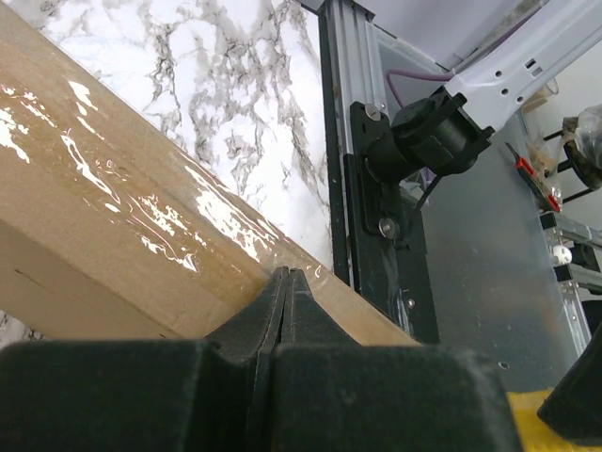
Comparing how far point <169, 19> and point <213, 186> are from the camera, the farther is point <169, 19>.
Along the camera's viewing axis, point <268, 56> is 464 mm out.
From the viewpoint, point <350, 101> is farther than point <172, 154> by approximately 395 mm.
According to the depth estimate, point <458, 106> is 370 mm from the camera.
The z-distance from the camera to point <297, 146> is 440 mm.
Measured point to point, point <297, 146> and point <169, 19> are 194 mm apart.
